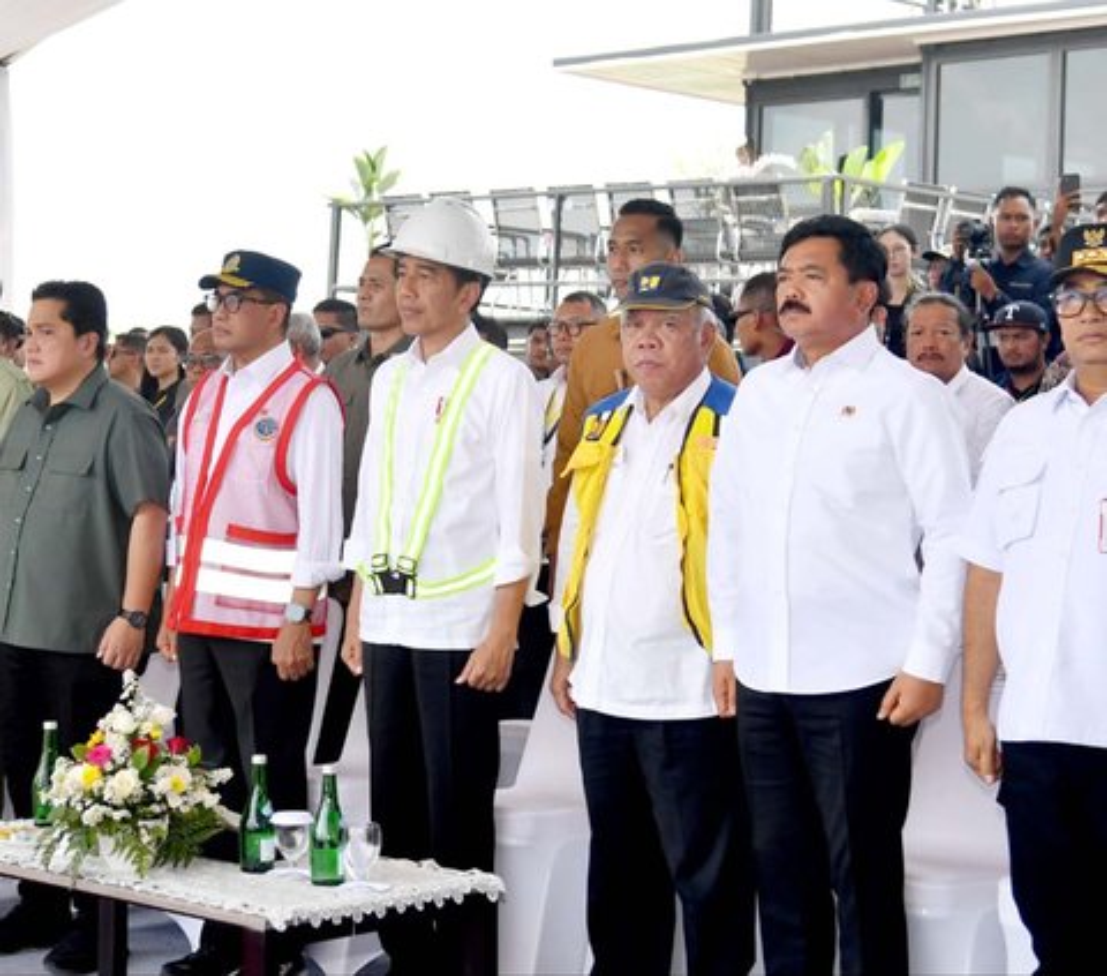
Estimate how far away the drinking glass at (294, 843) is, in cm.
507.8
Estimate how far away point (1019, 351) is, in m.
7.59
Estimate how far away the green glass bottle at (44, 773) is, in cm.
561.3
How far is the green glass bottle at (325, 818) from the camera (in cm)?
493.0
